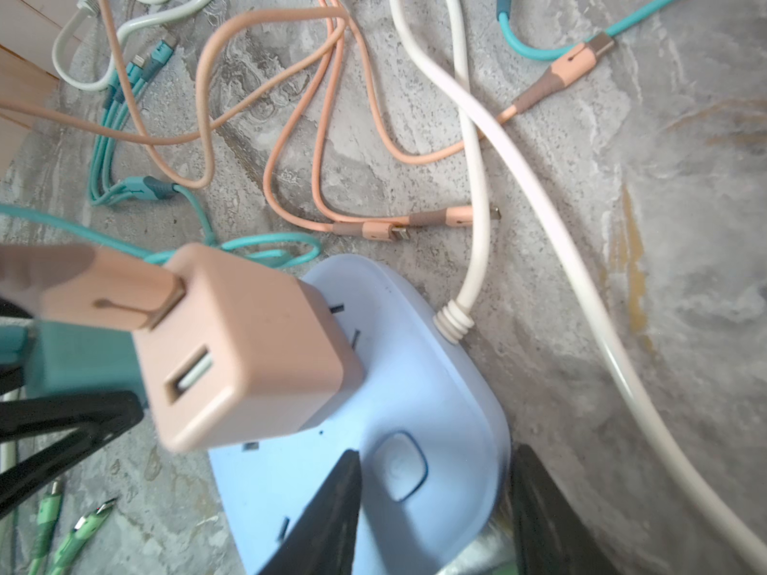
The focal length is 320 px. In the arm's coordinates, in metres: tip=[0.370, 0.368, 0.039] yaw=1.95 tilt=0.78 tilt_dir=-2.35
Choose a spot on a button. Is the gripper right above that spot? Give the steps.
Button: pixel (398, 462)
Spot straight below the gripper: (425, 466)
Offset right in the image ≈ -0.007 m
Offset up in the image ≈ 0.002 m
Image right, in the arm's axes = (cos(yaw), sin(yaw)) = (cos(1.95), sin(1.95)) = (-0.370, 0.929)
Image up, in the arm's axes = (-sin(yaw), cos(yaw)) = (-0.929, -0.370)
Move = offset right × image right + offset up × image up = -0.007 × (-0.370, 0.929) + 0.002 × (-0.929, -0.370) = (0.001, -0.007) m
Target = tip + move = (0.370, 0.368) + (0.001, -0.007) = (0.371, 0.361) m
Distance to move = √(0.001² + (-0.007)²) = 0.007 m
Lined up (within 0.02 m)? 0.007 < 0.02, so yes
